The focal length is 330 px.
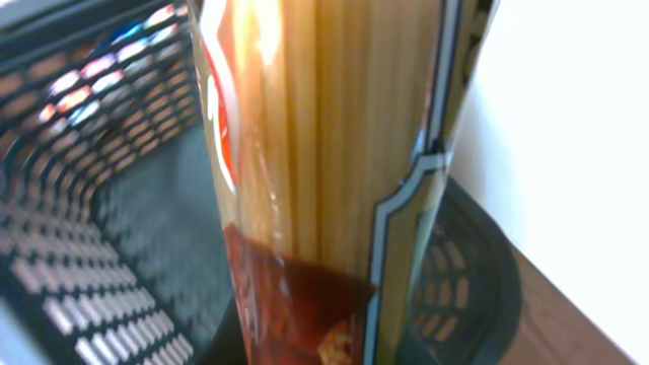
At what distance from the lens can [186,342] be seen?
39.0 centimetres

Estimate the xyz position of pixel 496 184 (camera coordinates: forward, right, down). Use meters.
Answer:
(0.546, 0.291, 0.005)

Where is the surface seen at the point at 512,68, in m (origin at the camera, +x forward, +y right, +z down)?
(0.411, 0.241, -0.142)

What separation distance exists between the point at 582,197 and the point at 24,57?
637 millimetres

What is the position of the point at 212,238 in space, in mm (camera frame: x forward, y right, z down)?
(457, -152, 80)

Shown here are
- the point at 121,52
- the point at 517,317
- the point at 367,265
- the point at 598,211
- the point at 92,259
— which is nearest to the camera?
the point at 367,265

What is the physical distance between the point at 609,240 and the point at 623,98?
226mm

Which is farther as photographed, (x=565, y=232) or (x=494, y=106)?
(x=565, y=232)

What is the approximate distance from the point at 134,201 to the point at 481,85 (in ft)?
1.655

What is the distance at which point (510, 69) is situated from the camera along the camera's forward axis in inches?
16.30

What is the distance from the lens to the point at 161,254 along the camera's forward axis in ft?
1.425

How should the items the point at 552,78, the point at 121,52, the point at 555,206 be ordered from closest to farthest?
the point at 121,52
the point at 552,78
the point at 555,206

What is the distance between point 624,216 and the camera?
0.428m

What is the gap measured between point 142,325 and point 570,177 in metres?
0.557

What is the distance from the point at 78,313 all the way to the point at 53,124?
18.3 centimetres

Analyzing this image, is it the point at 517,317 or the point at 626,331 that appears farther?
the point at 626,331

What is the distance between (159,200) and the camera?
0.456 m

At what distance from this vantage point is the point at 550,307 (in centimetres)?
57.9

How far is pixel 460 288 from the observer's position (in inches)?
11.62

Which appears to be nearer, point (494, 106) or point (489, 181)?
point (494, 106)

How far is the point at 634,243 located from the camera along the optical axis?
0.441 m

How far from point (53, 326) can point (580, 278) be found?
2.299 feet

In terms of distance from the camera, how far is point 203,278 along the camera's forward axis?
0.438m
